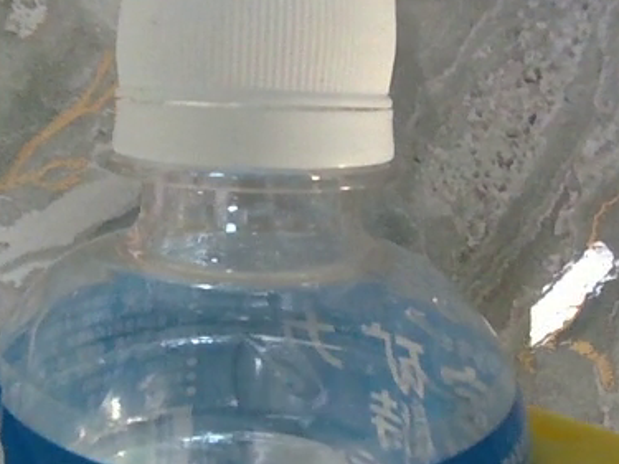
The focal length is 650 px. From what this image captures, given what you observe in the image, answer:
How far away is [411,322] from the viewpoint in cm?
7.3

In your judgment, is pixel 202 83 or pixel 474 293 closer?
pixel 202 83

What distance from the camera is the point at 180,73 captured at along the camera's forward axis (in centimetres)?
7.0

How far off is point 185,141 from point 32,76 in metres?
0.051

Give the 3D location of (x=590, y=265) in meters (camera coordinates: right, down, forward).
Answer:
(0.046, 0.005, 0.112)

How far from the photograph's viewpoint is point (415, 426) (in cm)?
6.4

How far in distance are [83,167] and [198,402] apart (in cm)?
6.3

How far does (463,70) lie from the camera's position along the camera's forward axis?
0.345ft

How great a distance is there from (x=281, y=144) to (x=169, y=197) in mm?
16

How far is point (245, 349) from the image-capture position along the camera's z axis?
0.065m

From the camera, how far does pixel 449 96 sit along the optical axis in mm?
106

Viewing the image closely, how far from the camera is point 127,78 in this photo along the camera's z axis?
2.95 inches

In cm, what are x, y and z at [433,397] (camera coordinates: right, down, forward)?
(1.2, 1.6, 6.7)

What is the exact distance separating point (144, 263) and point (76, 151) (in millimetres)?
45

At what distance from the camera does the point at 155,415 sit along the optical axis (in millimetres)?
60

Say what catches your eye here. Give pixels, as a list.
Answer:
- clear plastic bottle [250, 342]

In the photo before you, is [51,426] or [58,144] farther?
[58,144]

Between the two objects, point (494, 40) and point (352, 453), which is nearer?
point (352, 453)
